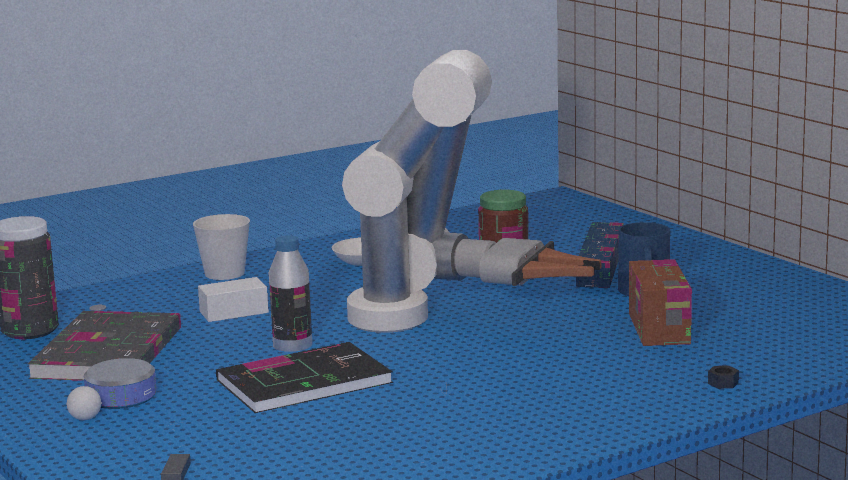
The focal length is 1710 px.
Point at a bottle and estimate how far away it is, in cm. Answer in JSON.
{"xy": [290, 297], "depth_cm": 218.2}
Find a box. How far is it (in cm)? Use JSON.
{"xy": [233, 299], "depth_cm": 232.6}
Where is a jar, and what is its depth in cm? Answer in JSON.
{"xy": [26, 279], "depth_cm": 225.0}
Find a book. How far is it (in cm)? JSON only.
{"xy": [103, 342], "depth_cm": 219.8}
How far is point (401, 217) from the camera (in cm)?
224.5
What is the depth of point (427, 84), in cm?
215.0
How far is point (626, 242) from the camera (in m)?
2.352
